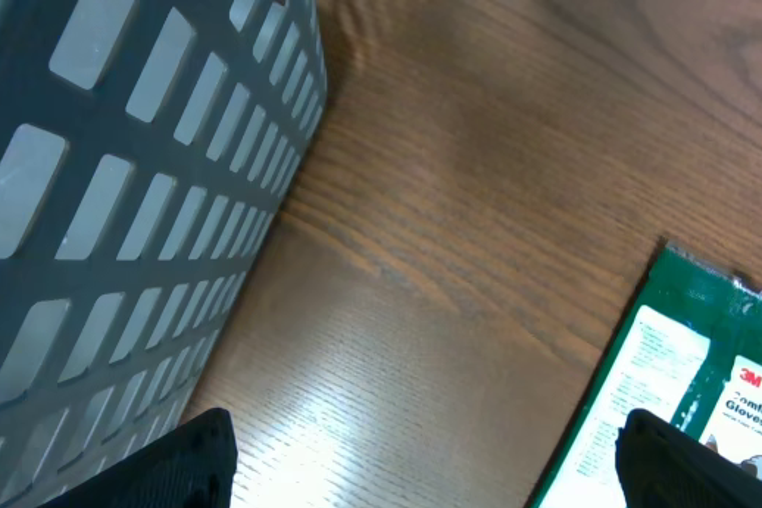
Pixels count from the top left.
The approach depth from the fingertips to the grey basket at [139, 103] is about 0.044 m.
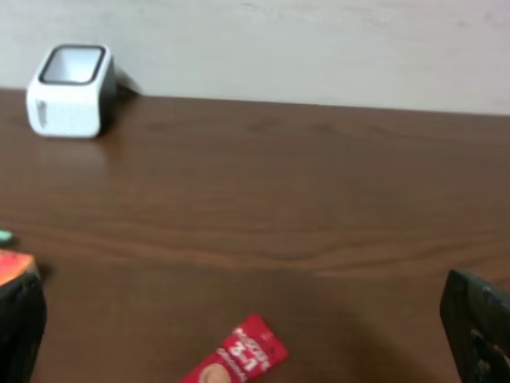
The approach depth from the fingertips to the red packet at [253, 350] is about 0.109 m.
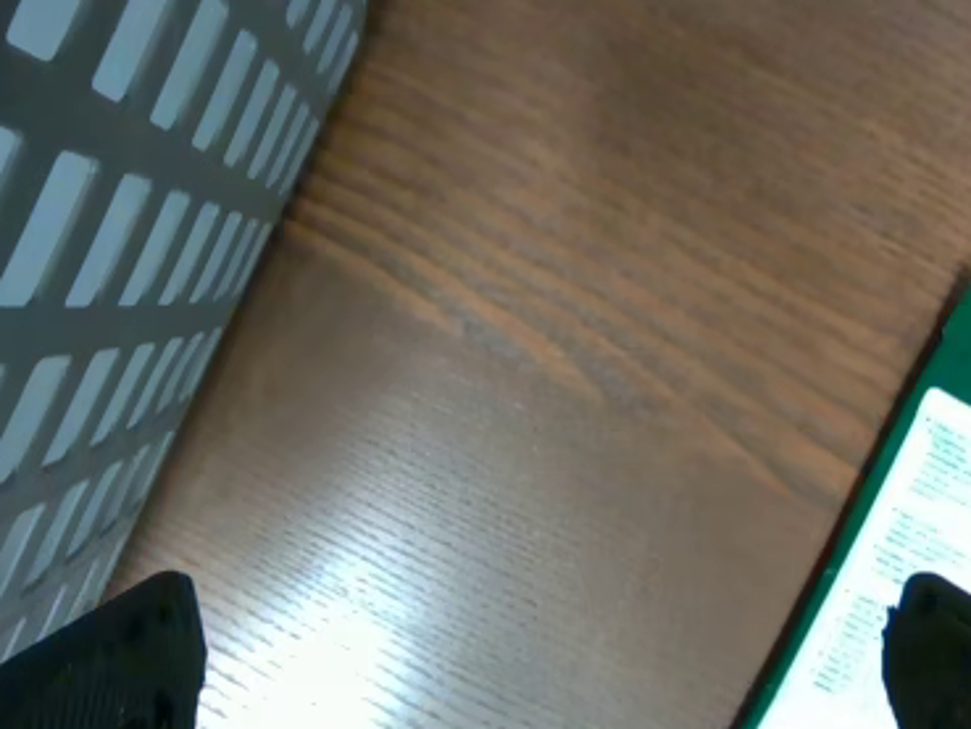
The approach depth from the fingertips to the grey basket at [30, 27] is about 0.044 m.
